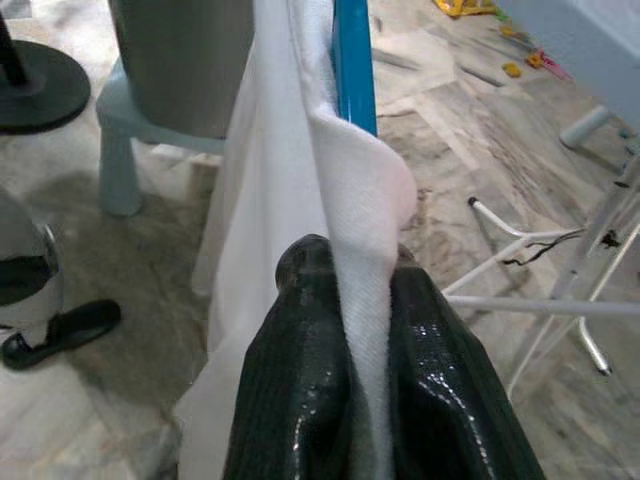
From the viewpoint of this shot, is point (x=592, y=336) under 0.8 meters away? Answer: No
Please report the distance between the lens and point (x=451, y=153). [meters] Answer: 1.391 meters
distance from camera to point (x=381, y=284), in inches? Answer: 2.6 inches
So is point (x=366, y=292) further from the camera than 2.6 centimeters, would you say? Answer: Yes
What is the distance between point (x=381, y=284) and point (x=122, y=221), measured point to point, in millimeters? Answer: 947 millimeters
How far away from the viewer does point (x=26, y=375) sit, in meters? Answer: 0.720 meters
